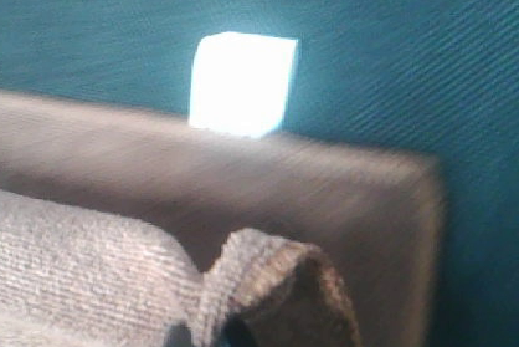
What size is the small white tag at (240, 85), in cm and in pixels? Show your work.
True size ≈ 2.5 cm
Edges: (234, 135), (248, 34)
Size in the image = √((248 - 234)² + (135 - 34)²) = 102 px
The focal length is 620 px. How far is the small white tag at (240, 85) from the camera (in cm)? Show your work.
Depth = focal length × true size / size in the image = 620 × 2.5 / 102 = 15.2 cm
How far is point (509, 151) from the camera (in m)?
0.126
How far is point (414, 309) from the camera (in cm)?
13.6
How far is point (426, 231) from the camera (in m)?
0.134
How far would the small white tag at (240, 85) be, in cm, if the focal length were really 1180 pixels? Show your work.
Depth = focal length × true size / size in the image = 1180 × 2.5 / 102 = 28.9 cm
